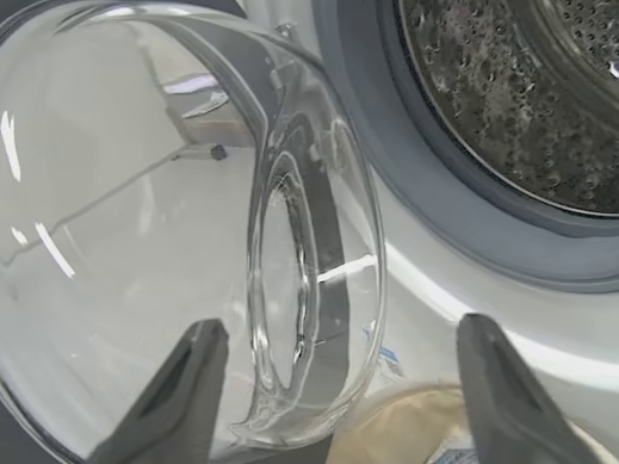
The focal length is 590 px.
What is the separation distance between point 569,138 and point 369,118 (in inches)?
9.72

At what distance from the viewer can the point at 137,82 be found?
0.306m

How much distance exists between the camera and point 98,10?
0.986 feet

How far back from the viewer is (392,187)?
0.527 metres

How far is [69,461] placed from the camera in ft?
0.882

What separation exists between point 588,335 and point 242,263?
295 millimetres

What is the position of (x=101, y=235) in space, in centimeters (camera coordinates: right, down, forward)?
(-9.9, 0.2, 28.5)

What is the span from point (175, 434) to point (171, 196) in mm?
237

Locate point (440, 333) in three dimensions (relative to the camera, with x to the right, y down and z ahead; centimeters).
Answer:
(13.1, 10.2, 58.3)

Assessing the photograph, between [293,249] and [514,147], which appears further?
[514,147]

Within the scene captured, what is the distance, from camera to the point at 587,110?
0.659 meters

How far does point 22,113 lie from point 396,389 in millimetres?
421

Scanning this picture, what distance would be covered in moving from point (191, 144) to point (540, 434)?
0.272 metres

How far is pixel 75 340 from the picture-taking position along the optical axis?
27.4 centimetres

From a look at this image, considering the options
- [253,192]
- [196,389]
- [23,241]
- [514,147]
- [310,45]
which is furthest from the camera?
[514,147]

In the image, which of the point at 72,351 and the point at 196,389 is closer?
the point at 196,389

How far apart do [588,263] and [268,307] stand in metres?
0.240

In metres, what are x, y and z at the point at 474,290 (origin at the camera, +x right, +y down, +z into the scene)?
(0.153, 0.055, 0.540)

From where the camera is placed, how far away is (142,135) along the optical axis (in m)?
0.303

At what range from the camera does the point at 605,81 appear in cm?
65.5

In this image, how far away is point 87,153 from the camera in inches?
11.21

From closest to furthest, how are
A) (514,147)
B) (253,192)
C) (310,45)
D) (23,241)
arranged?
(23,241)
(253,192)
(310,45)
(514,147)

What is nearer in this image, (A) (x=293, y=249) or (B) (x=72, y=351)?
(B) (x=72, y=351)
